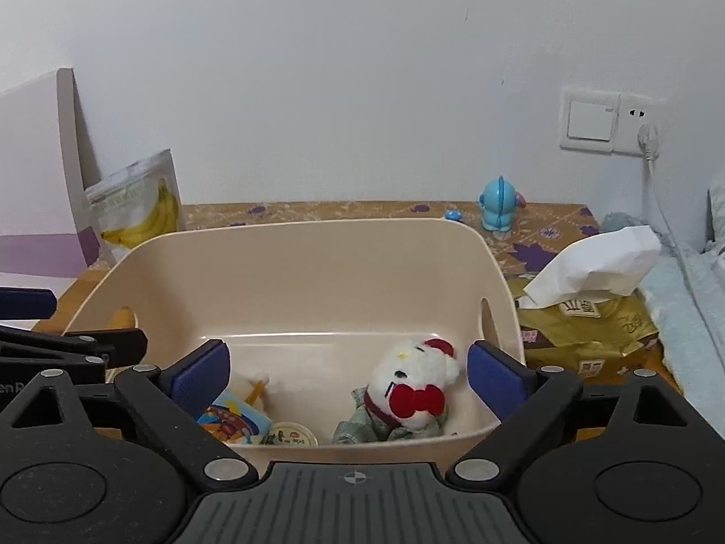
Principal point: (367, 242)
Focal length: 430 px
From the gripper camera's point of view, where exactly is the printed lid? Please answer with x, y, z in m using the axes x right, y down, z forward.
(-0.042, 0.128, 0.270)
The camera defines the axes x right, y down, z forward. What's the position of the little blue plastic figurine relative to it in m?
(0.177, -0.055, 0.503)
